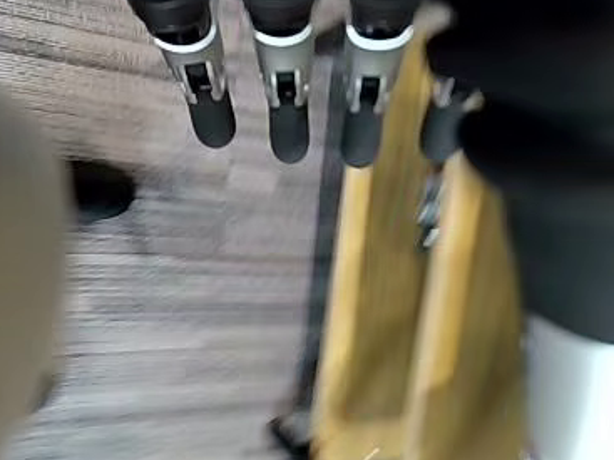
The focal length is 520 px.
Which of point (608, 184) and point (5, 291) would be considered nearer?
point (608, 184)

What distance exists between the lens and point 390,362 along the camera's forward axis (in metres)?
0.698

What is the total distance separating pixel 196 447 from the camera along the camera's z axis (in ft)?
2.392

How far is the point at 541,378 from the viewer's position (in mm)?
125

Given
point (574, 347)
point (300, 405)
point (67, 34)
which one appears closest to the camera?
point (574, 347)

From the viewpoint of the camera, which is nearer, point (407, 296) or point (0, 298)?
point (0, 298)

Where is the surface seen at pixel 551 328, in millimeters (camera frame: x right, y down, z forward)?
(56, 23, 114)

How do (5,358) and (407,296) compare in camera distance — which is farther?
(407,296)

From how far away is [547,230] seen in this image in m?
0.096

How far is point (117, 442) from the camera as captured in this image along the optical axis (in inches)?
27.05

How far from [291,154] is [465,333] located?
392 millimetres

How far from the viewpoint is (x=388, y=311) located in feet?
2.249

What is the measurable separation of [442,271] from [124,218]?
1.244 feet

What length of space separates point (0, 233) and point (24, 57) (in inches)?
20.23

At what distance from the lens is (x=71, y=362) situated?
0.648 metres

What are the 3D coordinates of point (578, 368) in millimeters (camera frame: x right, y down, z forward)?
(63, 32, 114)

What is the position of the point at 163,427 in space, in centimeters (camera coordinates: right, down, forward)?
(-18.9, 26.5, 70.7)

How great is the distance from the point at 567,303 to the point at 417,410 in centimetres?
43.3

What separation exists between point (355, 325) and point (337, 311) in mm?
33

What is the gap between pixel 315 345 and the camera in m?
0.773

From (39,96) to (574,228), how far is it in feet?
2.009

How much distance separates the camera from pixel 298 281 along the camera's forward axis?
2.450 ft

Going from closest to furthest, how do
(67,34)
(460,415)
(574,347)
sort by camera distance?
(574,347), (460,415), (67,34)
